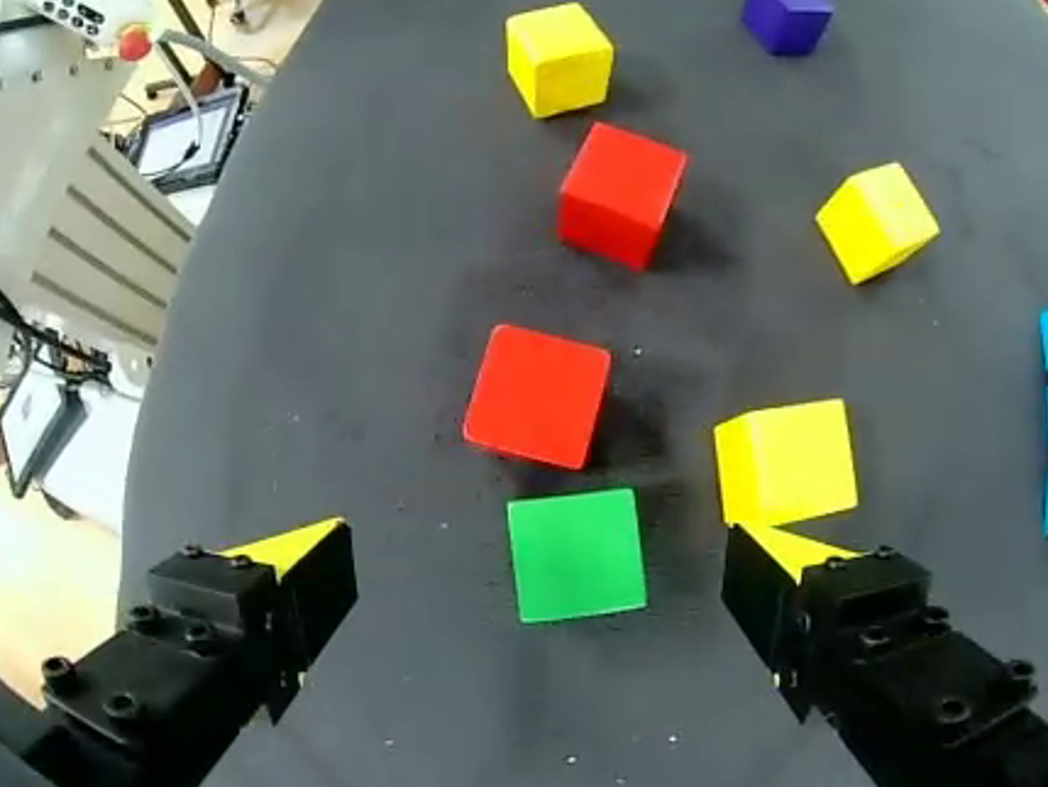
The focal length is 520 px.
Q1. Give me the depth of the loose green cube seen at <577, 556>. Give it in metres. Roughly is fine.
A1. Approximately 0.11 metres

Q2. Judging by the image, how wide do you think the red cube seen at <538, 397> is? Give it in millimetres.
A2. Approximately 30 millimetres

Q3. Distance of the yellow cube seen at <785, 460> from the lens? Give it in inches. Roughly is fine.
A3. Approximately 5 inches

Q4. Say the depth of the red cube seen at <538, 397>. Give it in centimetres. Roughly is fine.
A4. Approximately 12 centimetres

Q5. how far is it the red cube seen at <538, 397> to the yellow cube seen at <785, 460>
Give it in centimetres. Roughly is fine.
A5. Approximately 6 centimetres

